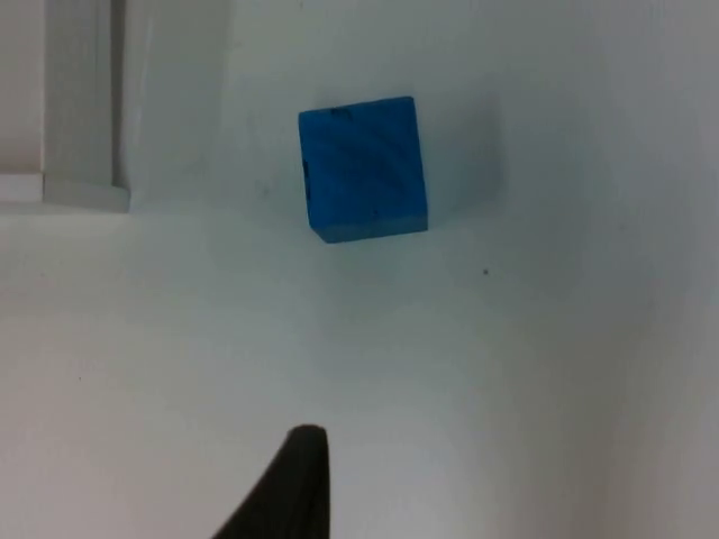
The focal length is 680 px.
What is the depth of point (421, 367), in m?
0.32
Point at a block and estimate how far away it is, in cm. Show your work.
Location: (365, 193)
Opposite edges: (354, 104), (371, 237)
Size in pixels = √((371 − 354)² + (237 − 104)²) = 134 px
Actual size ≈ 6.0 cm
Depth = focal length × actual size / size in pixels = 680 × 6.0 / 134 = 30.4 cm
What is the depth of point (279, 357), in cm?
33.1
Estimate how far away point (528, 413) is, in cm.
31.5
